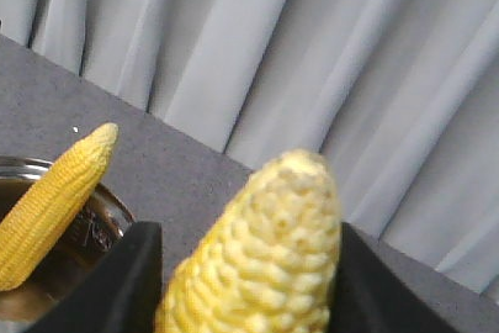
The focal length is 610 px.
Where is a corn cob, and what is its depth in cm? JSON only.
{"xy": [30, 230], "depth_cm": 54.9}
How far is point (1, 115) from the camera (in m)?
0.807
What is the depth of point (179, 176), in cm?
82.4
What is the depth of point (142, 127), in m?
0.875
